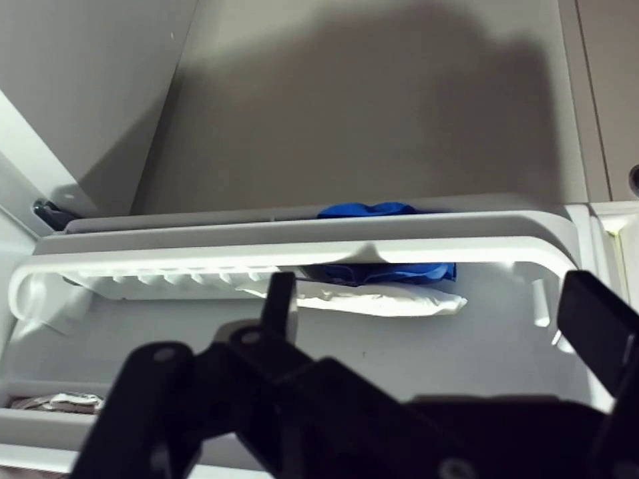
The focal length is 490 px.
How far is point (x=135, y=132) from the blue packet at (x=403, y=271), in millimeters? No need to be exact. 571 mm
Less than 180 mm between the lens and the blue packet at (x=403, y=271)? no
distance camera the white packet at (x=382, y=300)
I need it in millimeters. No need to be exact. 372 mm
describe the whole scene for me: the camera looks down past a dark gripper into a pale plastic compartment that looks like a freezer or fridge drawer. a shiny blue item and a white packet sit by its back edge, and a bit of crinkly wrapping shows at the lower left. a shadow falls across the plain grey surface behind.
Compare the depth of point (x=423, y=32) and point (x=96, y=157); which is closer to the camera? point (x=96, y=157)
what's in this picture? a black gripper reaching over an open pale drawer or bin, with a blue item and a white packet lying inside near the back.
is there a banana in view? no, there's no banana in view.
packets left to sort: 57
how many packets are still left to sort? 57 packets
